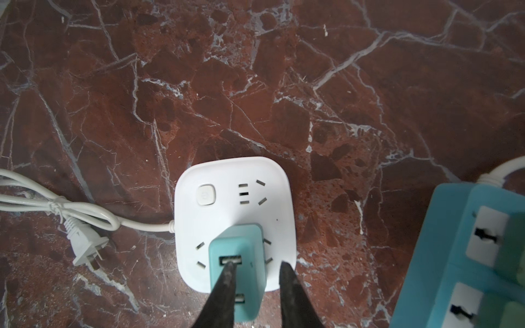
Q1. Along the gripper's pointing direction, how far is the fingertip plane from the square white power strip at (221, 175)?
A1. Looks like 7.3 cm.

Q2. To center the gripper on the square white power strip at (221, 175), go left or right?
A2. The square white power strip at (221, 175)? left.

Q3. In the gripper's own coordinates, how far up or down is the square white power strip at (221, 175) from its approach axis?
A3. That's 1.0 cm up, gripper frame.

Q4. In the wrist-mounted camera's picture, how far above or below the tool's aim does the teal USB charger plug at (237, 241) appear?
A4. 0.7 cm up.

